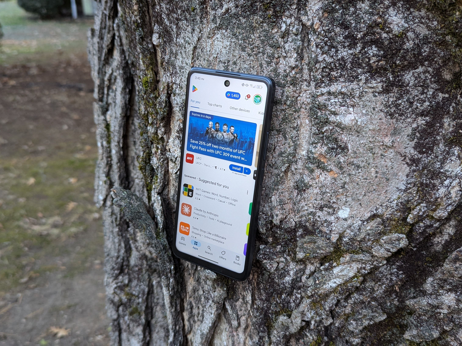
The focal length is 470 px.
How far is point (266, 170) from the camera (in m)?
0.358
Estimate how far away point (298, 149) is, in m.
0.343
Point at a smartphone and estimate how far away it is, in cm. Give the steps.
Pixel: (222, 169)
Edges: (214, 271), (231, 73)
Apparent span = √((231 − 214)² + (271 − 73)²) = 199 px
Real span ≈ 15.8 cm
Depth = focal length × real span ÷ apparent span = 470 × 15.8 ÷ 199 = 37.3 cm
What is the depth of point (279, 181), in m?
0.355
